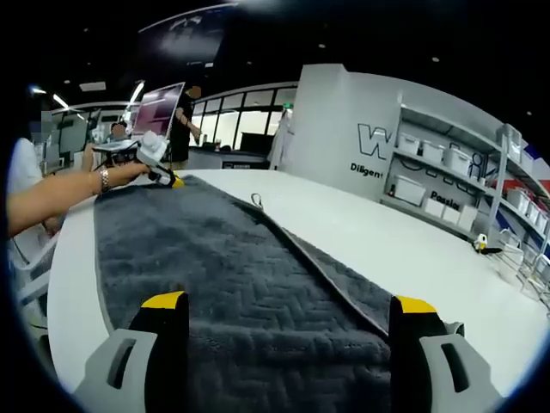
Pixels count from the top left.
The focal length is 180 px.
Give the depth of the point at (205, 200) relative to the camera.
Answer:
394 millimetres
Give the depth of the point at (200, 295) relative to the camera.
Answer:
149 millimetres
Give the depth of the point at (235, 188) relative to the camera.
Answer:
583 millimetres
